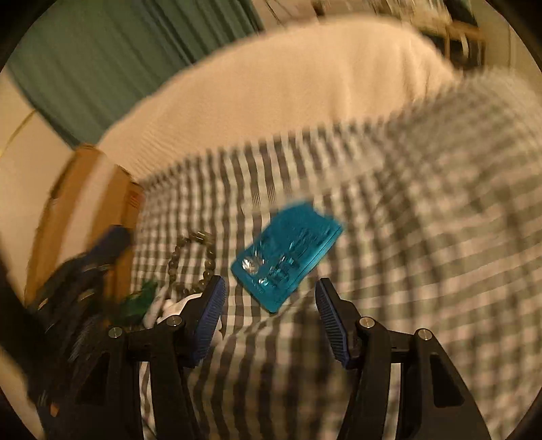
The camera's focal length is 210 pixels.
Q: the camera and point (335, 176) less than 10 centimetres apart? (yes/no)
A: no
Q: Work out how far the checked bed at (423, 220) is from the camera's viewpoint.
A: 11.3 centimetres
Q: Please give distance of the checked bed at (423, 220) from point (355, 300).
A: 7.1 centimetres
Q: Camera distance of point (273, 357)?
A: 12.1 centimetres
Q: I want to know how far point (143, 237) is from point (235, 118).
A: 21.3 centimetres
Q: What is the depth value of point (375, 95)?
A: 21.2 centimetres
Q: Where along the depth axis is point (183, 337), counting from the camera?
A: 6.9 centimetres
